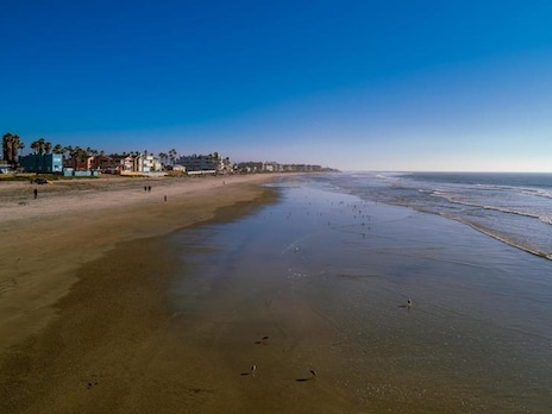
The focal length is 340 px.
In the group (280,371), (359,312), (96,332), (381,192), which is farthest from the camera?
(381,192)

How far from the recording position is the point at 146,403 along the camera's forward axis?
4.96m

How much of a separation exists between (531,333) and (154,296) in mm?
9321

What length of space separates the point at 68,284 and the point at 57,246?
5.79 metres

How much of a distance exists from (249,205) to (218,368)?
1182 inches

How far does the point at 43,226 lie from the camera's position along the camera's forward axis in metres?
19.8

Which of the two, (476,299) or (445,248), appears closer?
(476,299)

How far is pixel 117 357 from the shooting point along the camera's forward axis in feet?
20.5

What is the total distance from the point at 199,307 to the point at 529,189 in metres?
80.4

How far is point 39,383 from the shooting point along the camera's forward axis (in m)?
5.40

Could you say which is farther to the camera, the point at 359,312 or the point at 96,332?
the point at 359,312

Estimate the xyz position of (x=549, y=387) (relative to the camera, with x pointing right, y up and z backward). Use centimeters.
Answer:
(455, -300, -554)

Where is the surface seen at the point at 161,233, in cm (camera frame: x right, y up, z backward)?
(-634, -149, -1938)

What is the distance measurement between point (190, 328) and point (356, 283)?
5481 millimetres

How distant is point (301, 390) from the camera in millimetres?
5385

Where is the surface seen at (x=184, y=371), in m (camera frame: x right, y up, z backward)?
(-1.51, -2.76, -5.86)

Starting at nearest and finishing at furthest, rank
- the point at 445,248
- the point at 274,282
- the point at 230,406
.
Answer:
the point at 230,406
the point at 274,282
the point at 445,248

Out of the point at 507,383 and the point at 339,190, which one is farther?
the point at 339,190

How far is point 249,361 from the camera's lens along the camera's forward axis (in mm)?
6246

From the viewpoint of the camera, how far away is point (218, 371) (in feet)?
19.3

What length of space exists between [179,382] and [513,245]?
17.4m

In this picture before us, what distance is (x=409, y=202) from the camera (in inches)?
1499

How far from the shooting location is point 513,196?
49.5m
